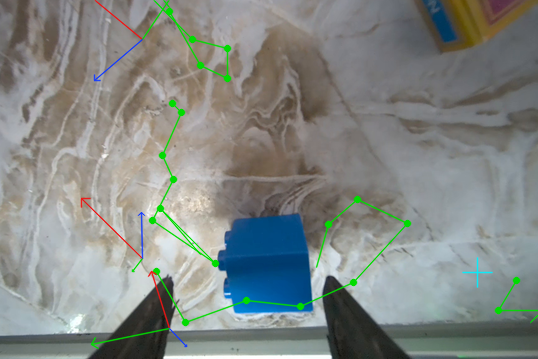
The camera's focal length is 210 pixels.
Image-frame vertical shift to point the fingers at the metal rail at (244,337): down
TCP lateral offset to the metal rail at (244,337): left 0.002 m
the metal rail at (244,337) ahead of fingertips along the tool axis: 0.025 m
